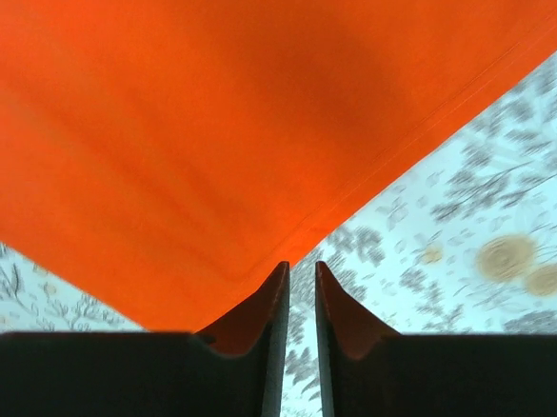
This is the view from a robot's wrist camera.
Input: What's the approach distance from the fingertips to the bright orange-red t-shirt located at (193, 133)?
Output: Roughly 8.9cm ahead of the tips.
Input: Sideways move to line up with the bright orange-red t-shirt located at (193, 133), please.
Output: About 6.1cm to the left, I think.
